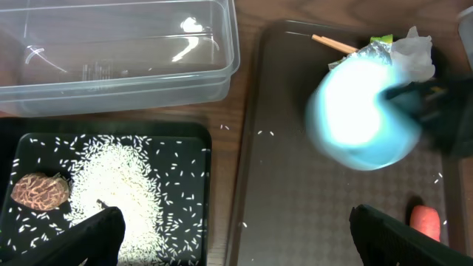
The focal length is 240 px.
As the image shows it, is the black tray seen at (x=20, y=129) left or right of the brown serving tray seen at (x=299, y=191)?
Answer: Left.
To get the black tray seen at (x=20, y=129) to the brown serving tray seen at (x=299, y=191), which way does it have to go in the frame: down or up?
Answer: Down.
